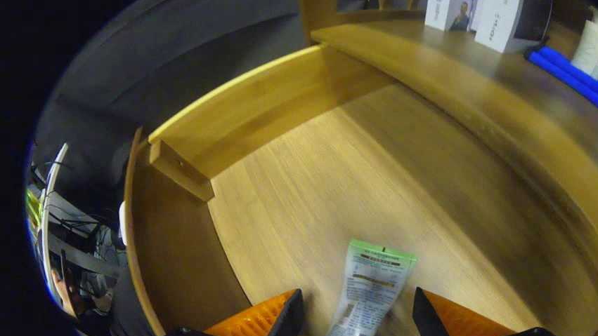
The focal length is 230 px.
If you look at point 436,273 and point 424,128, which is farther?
point 424,128

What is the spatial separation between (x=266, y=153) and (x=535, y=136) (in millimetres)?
237

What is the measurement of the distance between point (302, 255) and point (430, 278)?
0.351ft

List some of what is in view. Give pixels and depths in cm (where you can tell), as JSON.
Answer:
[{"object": "countertop", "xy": [471, 104], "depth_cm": 9.6}, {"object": "squeeze tube", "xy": [362, 311]}, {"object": "pulled-out drawer", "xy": [303, 174], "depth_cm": 22.4}]

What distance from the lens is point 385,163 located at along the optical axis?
8.39 inches

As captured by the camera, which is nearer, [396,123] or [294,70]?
[294,70]

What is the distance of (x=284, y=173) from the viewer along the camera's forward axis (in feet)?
0.754

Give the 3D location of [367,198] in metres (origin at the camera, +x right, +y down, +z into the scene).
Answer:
(0.060, 0.031, 0.195)

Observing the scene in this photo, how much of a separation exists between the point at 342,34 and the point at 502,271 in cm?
29.5

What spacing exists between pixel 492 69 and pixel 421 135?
11.9 centimetres

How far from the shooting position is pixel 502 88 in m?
0.099

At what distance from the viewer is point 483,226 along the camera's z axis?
14.3 cm

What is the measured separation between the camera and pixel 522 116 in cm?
8.2

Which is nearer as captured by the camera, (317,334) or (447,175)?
(317,334)

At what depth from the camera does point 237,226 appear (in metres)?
0.212

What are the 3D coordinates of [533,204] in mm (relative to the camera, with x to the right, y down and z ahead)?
(222, 30, 133)

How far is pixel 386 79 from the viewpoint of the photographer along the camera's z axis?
0.263 m

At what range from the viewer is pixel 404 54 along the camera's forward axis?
0.143m
